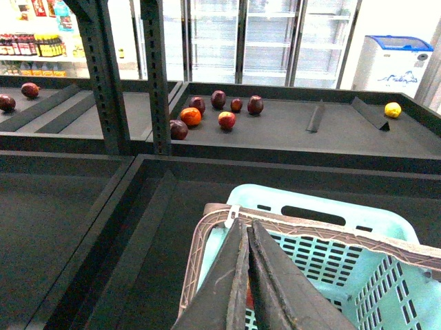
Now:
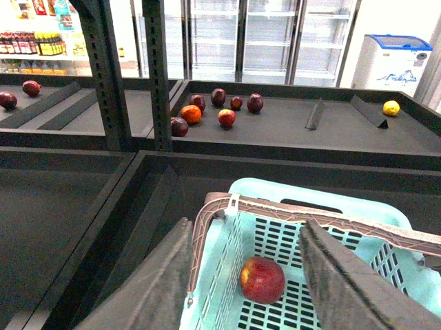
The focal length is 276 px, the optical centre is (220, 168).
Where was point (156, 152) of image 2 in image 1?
[155, 156]
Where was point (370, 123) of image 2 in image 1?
[371, 125]
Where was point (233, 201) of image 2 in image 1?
[233, 213]
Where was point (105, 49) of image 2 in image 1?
[102, 51]
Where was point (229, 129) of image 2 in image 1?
[230, 132]
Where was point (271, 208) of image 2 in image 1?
[272, 221]
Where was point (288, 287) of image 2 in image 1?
hidden
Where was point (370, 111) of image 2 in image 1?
[371, 113]
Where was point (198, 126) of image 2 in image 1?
[198, 128]
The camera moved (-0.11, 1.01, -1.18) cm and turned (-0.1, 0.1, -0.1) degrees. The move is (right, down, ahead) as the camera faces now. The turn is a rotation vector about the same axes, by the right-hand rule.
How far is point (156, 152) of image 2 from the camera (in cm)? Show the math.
Match in image 1: (155, 156)
Lens distortion: small
Without the rotation = (155, 156) rotated by (0.1, -0.1, 0.1) degrees = (155, 155)
Shift in y = 155 - 152 = 3 px, too small to triangulate
Depth by eye ≈ 84.3 cm
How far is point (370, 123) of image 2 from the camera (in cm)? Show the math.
Match in image 1: (371, 125)
Lens distortion: small
Without the rotation = (371, 125) rotated by (0.1, -0.1, 0.1) degrees = (370, 125)
Shift in y = 125 - 123 = 2 px, too small to triangulate
Depth by eye ≈ 124.9 cm
